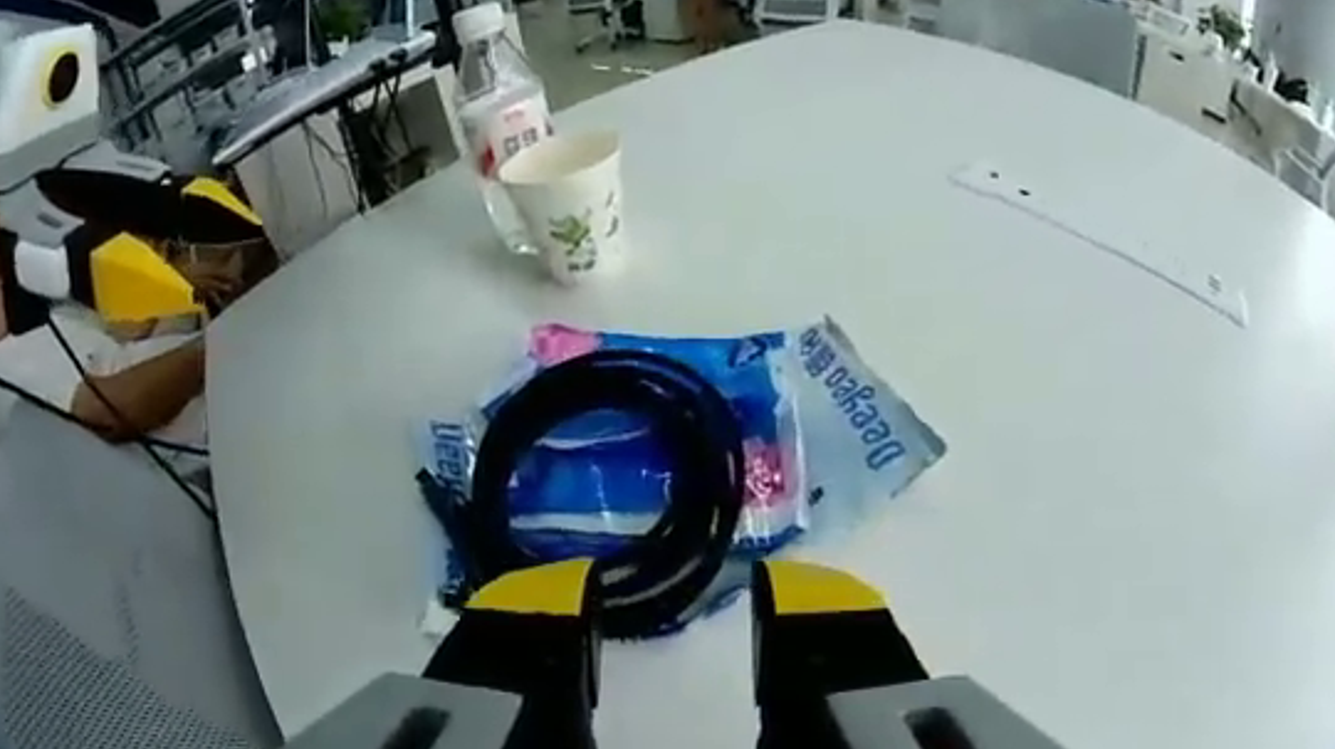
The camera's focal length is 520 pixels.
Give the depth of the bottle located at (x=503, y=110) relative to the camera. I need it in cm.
28.7 centimeters, roughly.
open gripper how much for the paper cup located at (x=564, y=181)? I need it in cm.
Just about 5.8 centimeters.
